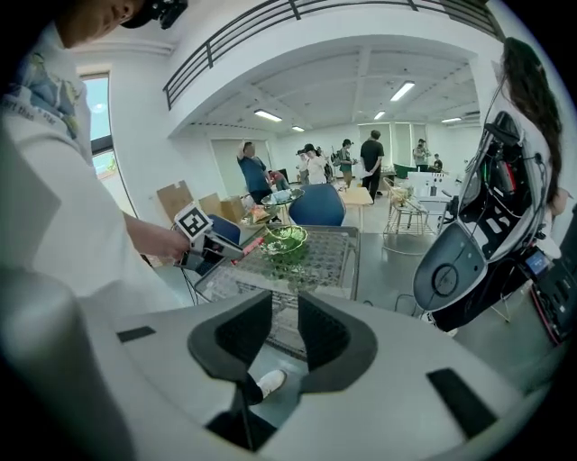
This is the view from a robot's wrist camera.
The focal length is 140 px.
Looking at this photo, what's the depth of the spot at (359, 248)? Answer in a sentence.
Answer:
It's 0.56 metres away.
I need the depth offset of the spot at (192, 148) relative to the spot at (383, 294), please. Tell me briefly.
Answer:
by 1.93 metres
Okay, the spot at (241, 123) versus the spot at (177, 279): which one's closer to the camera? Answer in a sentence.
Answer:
The spot at (177, 279) is nearer.
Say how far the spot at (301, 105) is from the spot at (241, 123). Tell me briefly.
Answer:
Looks like 2.07 metres.
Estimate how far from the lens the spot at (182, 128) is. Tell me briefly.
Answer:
2.19 metres from the camera.
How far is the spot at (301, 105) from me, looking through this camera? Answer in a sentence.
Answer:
The spot at (301, 105) sits about 3.16 metres away.
